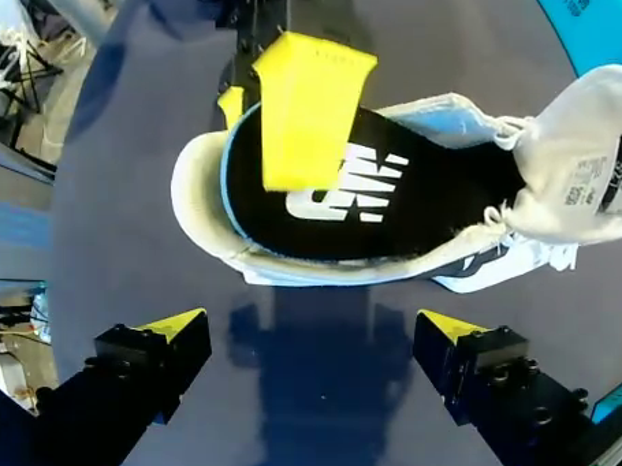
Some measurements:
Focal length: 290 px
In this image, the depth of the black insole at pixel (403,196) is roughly 11.0 centimetres.
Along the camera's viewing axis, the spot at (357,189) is 10.4 centimetres out.
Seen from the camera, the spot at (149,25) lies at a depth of 24.6 centimetres.
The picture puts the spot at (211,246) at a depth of 10.4 centimetres.
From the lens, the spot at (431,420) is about 18.8 centimetres away.
